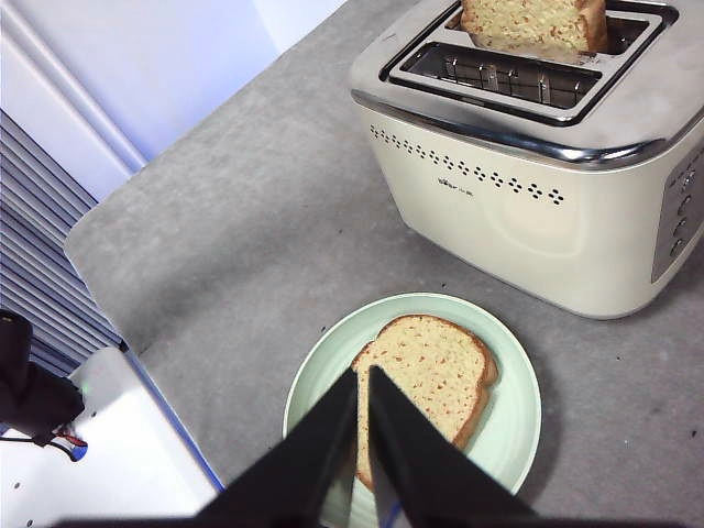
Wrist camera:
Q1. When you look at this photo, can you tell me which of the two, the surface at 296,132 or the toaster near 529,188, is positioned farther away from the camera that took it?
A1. It would be the surface at 296,132.

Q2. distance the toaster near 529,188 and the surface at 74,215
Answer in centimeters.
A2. Estimated: 147.5 centimetres.

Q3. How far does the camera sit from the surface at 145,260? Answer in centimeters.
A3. Maybe 64.1 centimetres.

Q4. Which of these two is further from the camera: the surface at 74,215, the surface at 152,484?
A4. The surface at 74,215 is further.

